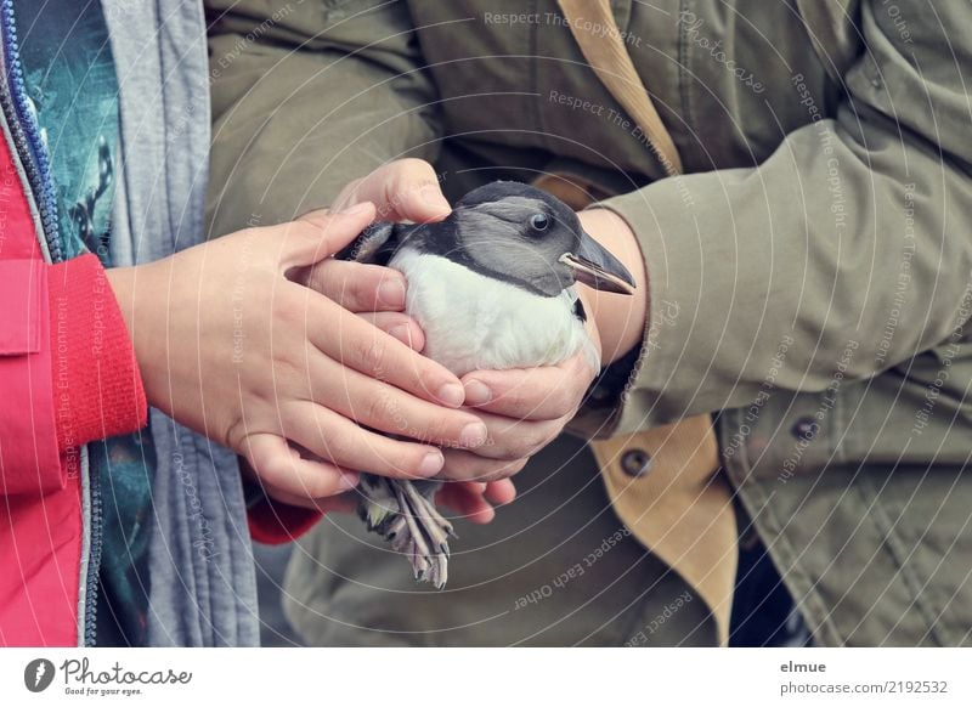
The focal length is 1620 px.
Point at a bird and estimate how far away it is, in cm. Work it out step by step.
Position in the image: (482, 320)
Edges: (395, 549), (533, 188)
Apparent span = sqrt((533 - 395)^2 + (549 - 188)^2) = 386 px
Real span ≈ 15.5 cm
Distance from the camera = focal length * real span / apparent span = 1620 * 15.5 / 386 = 65.1 cm
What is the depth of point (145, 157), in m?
0.70
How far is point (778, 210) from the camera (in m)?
0.71
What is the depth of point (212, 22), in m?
0.73
